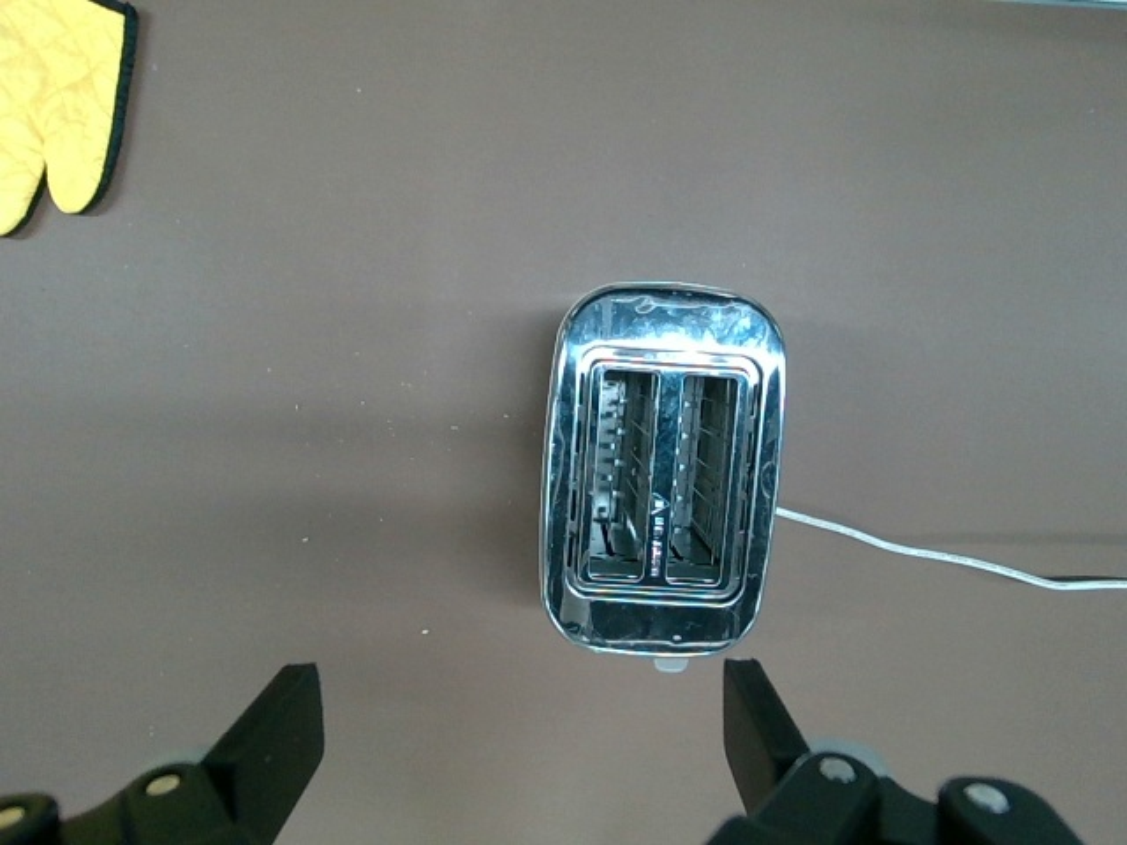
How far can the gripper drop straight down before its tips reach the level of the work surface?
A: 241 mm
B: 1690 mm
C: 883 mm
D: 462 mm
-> D
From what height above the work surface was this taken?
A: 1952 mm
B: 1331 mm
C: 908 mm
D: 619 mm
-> D
